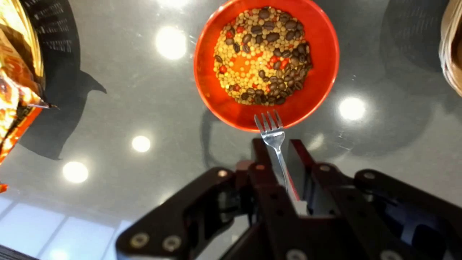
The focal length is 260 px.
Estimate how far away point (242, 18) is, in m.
0.27
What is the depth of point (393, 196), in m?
0.11
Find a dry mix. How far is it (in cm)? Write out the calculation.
Pixel: (262, 67)
Endpoints: (214, 64), (309, 50)
Size in pixels = sqrt((309 - 214)**2 + (64 - 50)**2) = 96 px
Physical size ~ 10.2 cm
Depth = focal length * physical size / size in pixels = 260 * 10.2 / 96 = 27.6 cm
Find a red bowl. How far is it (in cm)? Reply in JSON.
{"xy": [235, 113], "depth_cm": 29.7}
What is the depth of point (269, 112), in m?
0.31
